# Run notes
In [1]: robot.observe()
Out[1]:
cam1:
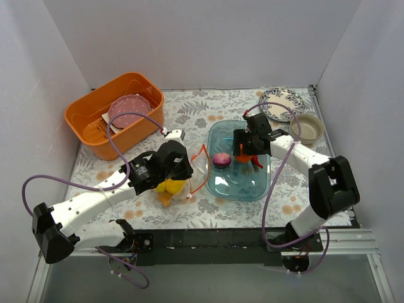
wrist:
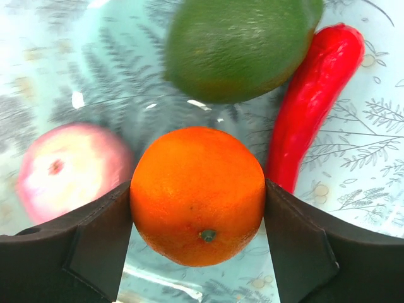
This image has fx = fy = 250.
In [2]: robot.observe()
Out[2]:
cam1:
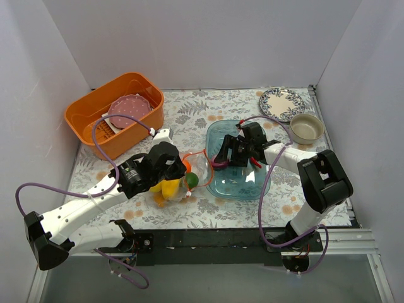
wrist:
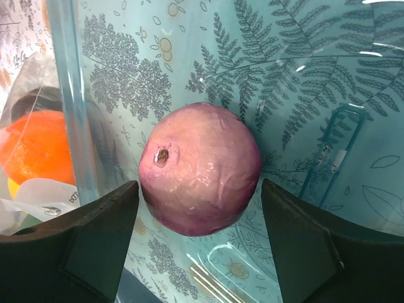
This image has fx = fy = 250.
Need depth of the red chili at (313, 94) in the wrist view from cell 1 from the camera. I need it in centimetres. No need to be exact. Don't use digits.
Fourteen centimetres
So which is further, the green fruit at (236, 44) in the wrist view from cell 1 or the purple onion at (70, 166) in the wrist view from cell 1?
The purple onion
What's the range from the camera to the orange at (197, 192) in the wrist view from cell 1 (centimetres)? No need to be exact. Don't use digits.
Eleven centimetres
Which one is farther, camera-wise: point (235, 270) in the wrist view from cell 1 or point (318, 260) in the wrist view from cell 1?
Point (235, 270) in the wrist view from cell 1
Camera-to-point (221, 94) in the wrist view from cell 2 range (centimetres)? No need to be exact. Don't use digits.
Sixteen centimetres
